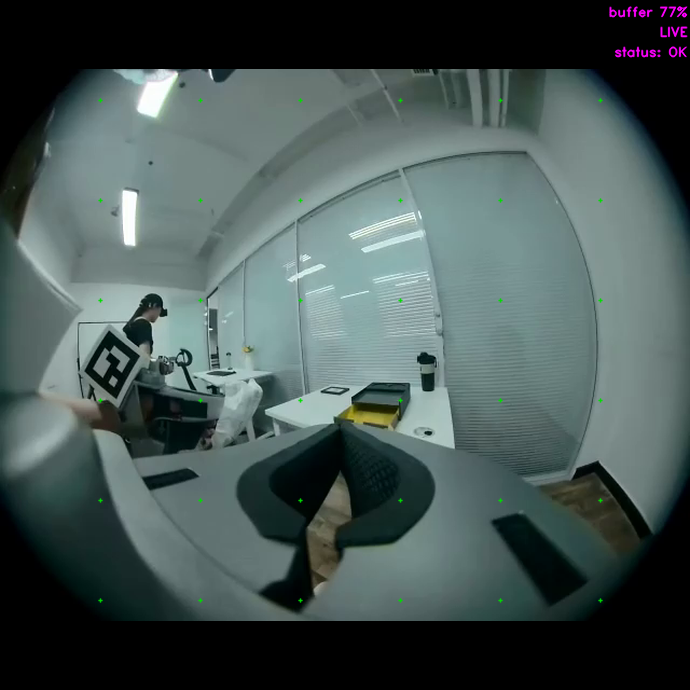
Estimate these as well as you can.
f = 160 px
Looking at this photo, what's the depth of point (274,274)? Estimated at 156.9 centimetres.
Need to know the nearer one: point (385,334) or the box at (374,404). The nearer one is the box at (374,404).
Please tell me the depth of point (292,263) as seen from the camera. 142.0 centimetres or so.
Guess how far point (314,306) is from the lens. That's 129.6 centimetres.
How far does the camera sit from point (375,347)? Close to 104.2 centimetres.
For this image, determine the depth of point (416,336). Looks like 91.1 centimetres.
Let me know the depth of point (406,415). It's roughly 57.0 centimetres from the lens.
